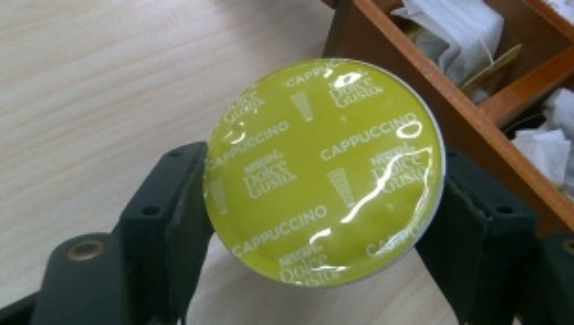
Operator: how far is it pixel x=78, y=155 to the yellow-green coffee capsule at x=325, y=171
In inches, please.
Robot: My estimate is 4.7 in.
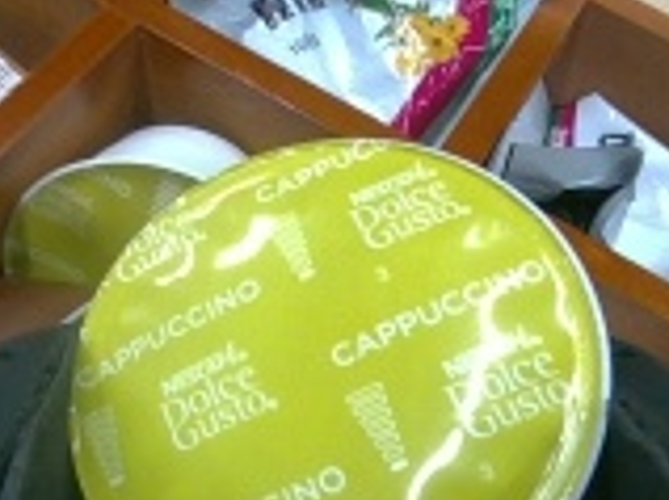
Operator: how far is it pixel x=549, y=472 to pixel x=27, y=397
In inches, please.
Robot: My estimate is 1.9 in.
